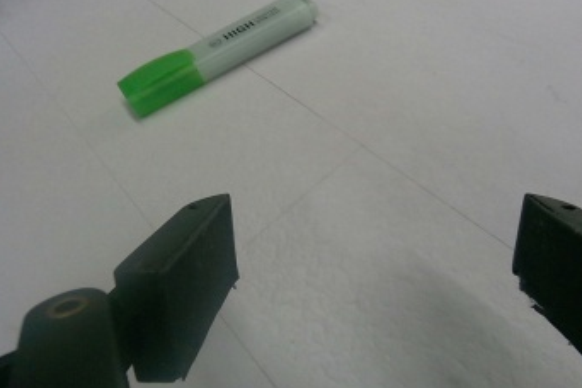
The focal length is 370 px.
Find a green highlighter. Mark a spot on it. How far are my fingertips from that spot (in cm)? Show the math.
Where the fingertips would meet: at (370, 222), depth ≈ 11.2 cm
Green highlighter: at (181, 70), depth ≈ 19.4 cm
Forward = object depth - fingertip depth = 19.4 - 11.2 = 8.2 cm
Right of the fingertips ≈ -9.3 cm
Down from the fingertips ≈ -7.4 cm
Distance = √(forward² + right² + down²) = √(8.2² + (-9.3)² + (-7.4)²) = 14.4 cm
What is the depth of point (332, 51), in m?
0.21
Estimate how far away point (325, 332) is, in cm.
12.9
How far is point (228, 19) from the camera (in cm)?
24.3
